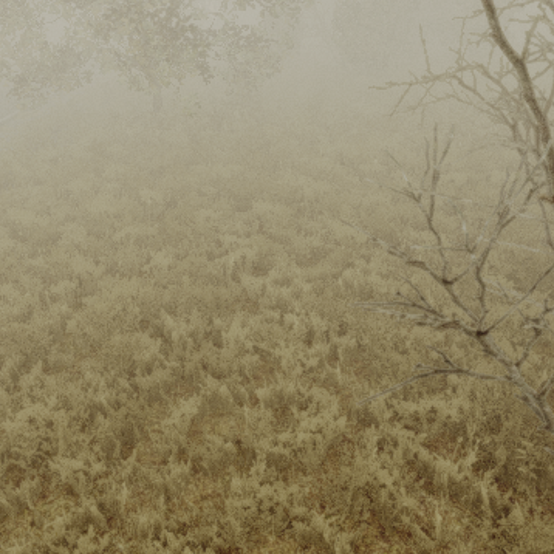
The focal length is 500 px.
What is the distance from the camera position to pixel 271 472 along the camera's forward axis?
459cm

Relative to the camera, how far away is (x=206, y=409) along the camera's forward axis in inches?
213

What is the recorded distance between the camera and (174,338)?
6063 millimetres

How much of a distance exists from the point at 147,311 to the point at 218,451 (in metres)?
2.44

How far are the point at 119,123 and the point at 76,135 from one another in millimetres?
1522

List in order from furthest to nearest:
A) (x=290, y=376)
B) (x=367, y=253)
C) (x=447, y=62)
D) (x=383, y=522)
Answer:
1. (x=447, y=62)
2. (x=367, y=253)
3. (x=290, y=376)
4. (x=383, y=522)

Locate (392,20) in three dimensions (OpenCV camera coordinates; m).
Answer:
(4.93, -11.17, 21.40)

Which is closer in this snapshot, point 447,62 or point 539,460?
point 539,460

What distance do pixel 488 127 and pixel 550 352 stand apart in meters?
9.67

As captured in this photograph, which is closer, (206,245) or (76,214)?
(206,245)

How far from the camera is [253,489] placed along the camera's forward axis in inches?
174

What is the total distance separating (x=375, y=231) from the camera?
849 cm

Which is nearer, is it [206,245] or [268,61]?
[206,245]

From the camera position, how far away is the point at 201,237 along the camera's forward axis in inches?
321

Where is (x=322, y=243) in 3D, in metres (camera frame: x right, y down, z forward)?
(0.69, -0.58, 8.30)

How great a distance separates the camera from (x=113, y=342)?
213 inches

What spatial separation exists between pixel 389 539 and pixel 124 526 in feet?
7.12

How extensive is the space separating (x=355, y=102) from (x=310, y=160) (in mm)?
7104

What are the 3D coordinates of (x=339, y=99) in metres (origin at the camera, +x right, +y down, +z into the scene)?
(2.09, -6.15, 17.00)

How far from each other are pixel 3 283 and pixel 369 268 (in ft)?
17.4

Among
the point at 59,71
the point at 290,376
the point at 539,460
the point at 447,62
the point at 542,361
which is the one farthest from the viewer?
the point at 447,62

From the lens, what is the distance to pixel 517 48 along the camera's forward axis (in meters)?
28.1
